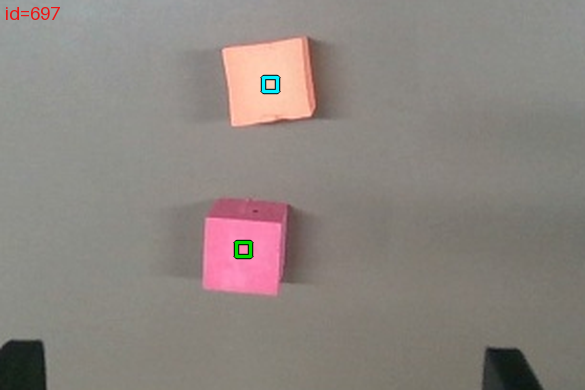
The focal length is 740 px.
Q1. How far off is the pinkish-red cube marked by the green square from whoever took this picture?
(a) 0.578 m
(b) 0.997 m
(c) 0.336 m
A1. (a)

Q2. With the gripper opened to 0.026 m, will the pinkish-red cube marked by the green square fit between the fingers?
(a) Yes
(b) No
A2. (b)

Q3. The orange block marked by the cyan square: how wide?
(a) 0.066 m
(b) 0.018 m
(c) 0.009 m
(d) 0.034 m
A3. (a)

